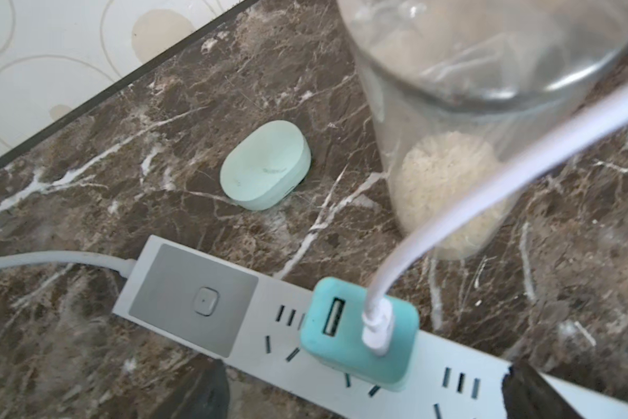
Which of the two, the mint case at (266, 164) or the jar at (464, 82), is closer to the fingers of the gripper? the jar
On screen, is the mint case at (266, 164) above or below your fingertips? above
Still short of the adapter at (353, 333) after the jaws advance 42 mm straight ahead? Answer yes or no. no
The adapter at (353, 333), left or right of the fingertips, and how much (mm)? left by 4 mm
